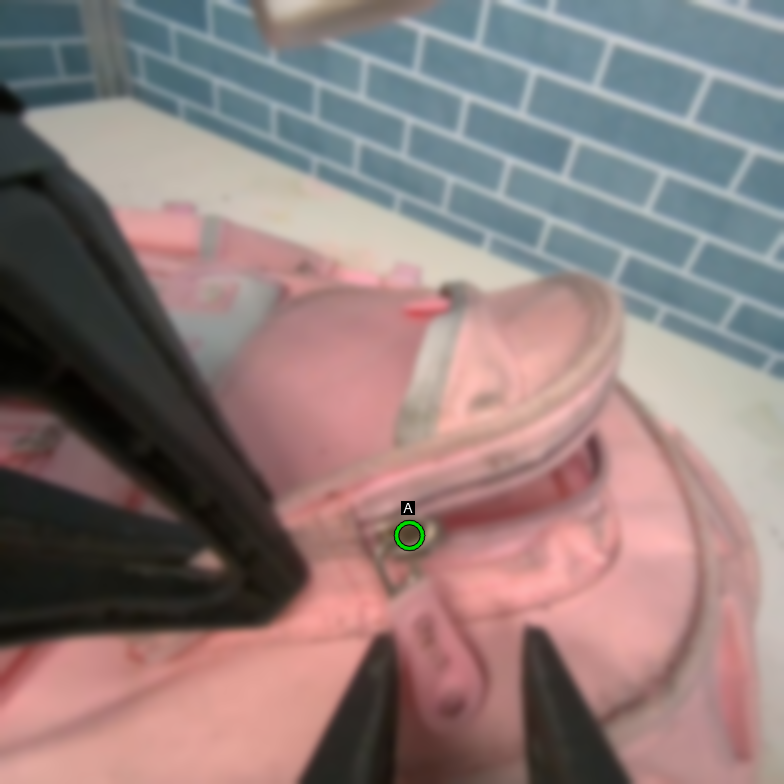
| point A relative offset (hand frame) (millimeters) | left by 8, then up by 16, then forward by 14 |
